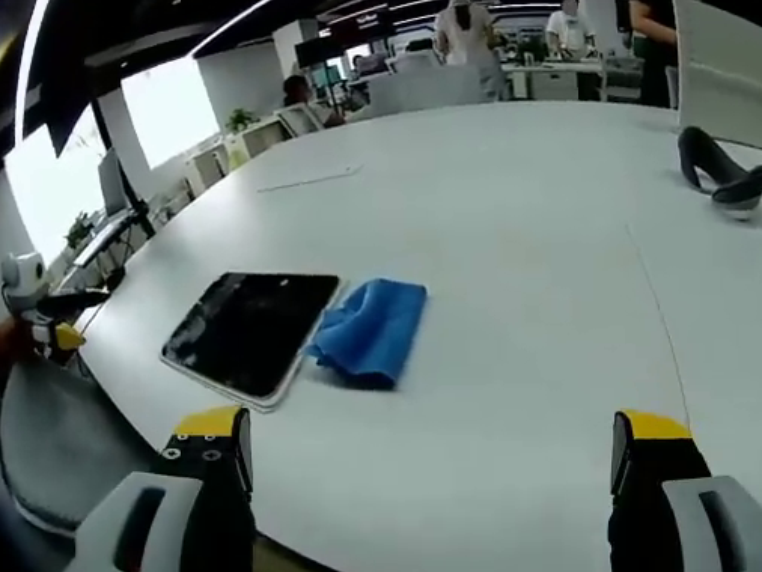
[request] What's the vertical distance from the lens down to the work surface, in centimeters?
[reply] ~19.9 centimeters
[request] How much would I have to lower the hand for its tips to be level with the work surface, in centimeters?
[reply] ~7.6 centimeters
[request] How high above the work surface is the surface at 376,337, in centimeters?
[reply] ~2.0 centimeters
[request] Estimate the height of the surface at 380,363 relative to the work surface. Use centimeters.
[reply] ~1.8 centimeters
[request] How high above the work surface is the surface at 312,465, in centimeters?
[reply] ~0.0 centimeters
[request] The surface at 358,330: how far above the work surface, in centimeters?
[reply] ~3.2 centimeters
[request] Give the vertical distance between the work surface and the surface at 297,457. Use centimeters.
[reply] ~0.0 centimeters
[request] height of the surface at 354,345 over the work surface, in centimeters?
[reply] ~2.9 centimeters
